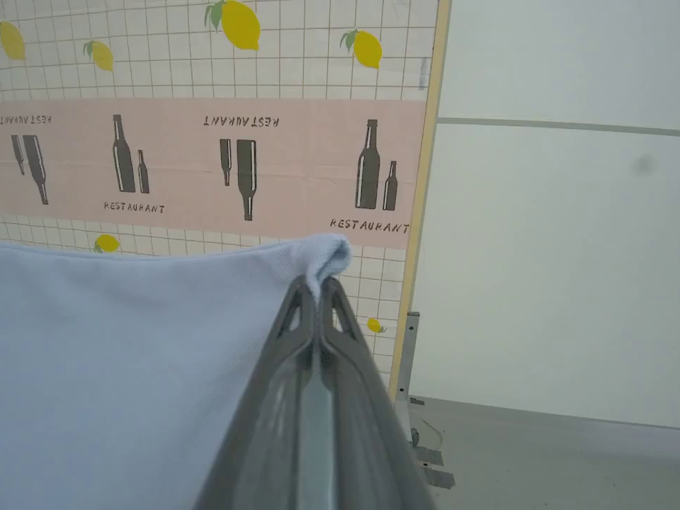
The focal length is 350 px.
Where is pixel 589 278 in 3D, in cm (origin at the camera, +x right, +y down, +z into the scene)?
(62.7, 5.8, 93.7)

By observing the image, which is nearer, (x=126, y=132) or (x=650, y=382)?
(x=126, y=132)

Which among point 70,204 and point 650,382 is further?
point 650,382

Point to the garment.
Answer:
(64, 368)

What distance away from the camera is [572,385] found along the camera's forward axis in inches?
40.91

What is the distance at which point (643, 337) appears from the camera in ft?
3.180

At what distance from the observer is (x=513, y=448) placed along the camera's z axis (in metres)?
1.061

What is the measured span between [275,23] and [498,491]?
4.005 ft

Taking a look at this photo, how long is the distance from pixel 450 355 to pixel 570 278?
1.215 ft

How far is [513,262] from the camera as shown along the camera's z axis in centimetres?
94.7

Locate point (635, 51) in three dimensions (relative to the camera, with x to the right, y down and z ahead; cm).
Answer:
(62.8, -43.3, 77.4)

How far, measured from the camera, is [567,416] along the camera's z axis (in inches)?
42.35

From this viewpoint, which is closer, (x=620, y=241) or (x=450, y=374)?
(x=620, y=241)

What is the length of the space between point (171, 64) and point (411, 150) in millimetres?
550

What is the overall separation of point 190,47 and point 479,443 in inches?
50.50

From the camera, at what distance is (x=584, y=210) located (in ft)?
2.917

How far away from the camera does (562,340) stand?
3.276ft

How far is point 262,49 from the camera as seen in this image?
0.697 meters
